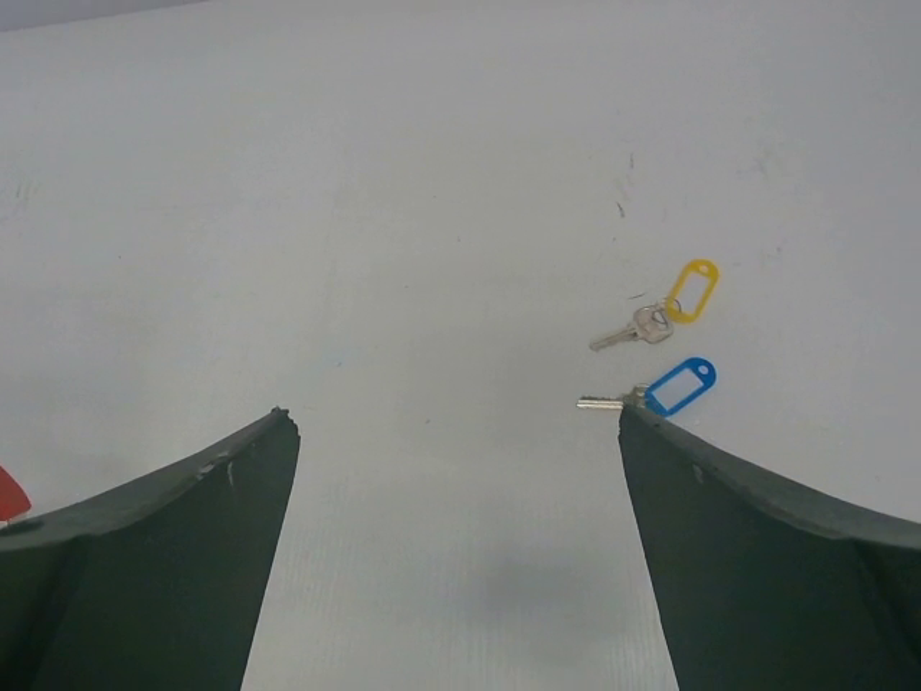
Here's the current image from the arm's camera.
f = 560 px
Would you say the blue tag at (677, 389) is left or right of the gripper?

Right.

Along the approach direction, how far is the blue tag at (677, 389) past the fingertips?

Around 4.6in forward.

